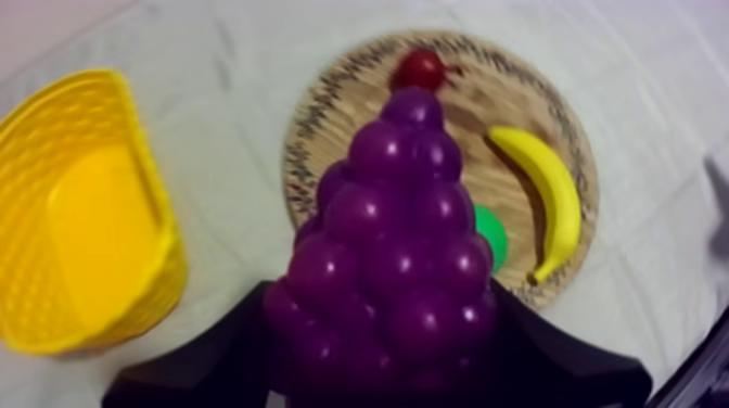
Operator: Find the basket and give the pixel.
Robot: [141, 141]
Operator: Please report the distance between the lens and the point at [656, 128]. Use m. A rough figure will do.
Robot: approximately 0.46 meters
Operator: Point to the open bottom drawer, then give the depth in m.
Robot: open bottom drawer not found
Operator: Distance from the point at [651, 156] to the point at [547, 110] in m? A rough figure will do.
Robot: approximately 0.16 meters
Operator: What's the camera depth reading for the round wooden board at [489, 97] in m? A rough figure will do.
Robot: approximately 0.44 meters
